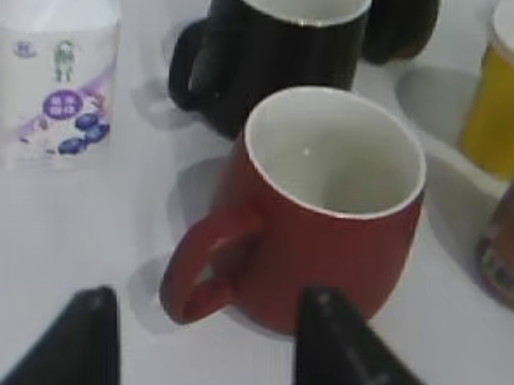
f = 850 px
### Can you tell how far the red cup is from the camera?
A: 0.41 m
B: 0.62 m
A

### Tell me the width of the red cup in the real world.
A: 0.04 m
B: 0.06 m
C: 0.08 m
C

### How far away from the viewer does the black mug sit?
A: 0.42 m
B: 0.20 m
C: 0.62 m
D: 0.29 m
A

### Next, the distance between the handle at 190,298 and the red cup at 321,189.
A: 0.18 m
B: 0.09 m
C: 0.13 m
B

